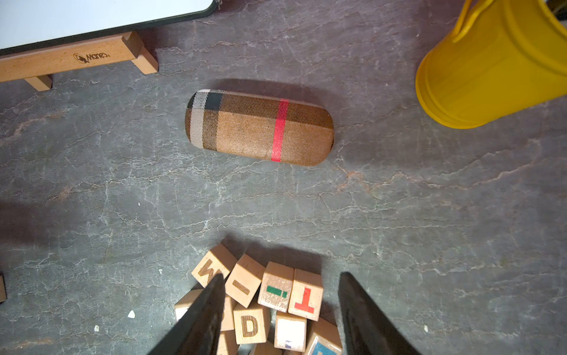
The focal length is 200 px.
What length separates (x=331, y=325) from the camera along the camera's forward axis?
0.210m

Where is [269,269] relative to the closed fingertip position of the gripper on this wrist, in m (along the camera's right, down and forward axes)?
(-0.012, 0.040, 0.109)

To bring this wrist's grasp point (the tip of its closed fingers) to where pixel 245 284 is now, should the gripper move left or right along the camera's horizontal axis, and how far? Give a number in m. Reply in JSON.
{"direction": "left", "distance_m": 0.035}

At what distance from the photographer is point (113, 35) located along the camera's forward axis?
0.205 m

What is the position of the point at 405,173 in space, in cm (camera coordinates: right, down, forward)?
(13.6, -0.1, 21.6)

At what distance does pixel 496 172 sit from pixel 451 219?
0.211 feet

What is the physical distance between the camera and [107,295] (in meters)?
0.245

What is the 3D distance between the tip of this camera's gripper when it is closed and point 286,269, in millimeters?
127

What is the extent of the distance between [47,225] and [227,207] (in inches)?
9.69

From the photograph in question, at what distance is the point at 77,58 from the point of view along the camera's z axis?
210 mm

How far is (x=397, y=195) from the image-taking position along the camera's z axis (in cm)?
21.5

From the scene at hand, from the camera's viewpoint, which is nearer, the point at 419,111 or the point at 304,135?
the point at 304,135

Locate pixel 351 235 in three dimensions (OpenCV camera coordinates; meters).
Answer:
(0.078, 0.062, 0.218)

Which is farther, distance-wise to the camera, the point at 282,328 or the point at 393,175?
the point at 393,175

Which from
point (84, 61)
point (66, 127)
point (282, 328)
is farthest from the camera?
point (66, 127)

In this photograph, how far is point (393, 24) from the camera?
0.228 metres

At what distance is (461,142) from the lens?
0.694ft

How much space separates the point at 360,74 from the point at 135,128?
285 mm

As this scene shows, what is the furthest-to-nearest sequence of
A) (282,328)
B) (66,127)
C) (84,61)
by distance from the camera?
(66,127)
(84,61)
(282,328)

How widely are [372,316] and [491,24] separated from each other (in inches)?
7.30

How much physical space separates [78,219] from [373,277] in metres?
0.365

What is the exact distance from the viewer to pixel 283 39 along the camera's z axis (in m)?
0.242

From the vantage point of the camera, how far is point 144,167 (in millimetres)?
251

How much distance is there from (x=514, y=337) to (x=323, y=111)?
27.8 centimetres

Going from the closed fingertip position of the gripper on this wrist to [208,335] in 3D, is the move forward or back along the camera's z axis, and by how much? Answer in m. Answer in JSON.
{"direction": "back", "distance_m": 0.017}

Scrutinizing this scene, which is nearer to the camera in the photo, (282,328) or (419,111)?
(282,328)

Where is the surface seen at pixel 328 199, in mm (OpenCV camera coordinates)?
(54, 26, 223)
